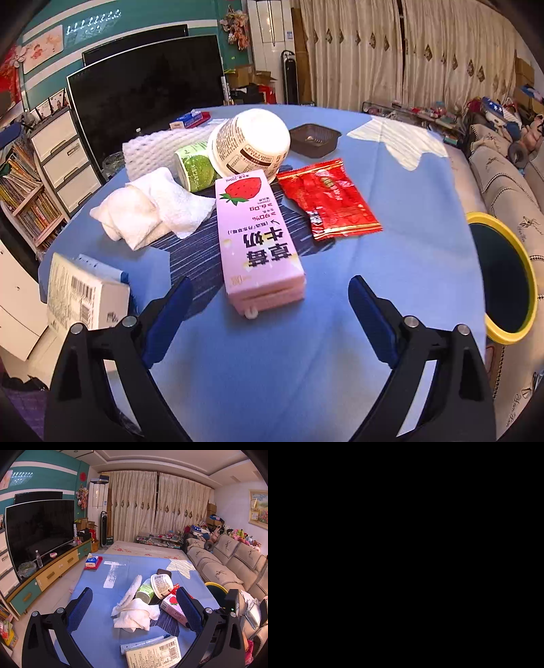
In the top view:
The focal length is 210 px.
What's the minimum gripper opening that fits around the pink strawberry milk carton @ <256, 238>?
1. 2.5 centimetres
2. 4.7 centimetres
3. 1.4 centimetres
2. 4.7 centimetres
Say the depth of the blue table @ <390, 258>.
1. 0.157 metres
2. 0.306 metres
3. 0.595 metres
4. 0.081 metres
1. 0.157 metres
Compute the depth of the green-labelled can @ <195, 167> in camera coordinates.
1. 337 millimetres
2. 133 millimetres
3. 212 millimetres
3. 212 millimetres
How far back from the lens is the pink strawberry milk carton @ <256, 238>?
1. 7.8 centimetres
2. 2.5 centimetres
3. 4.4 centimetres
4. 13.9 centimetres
4. 13.9 centimetres
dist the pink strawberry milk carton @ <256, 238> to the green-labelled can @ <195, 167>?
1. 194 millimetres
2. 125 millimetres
2. 125 millimetres
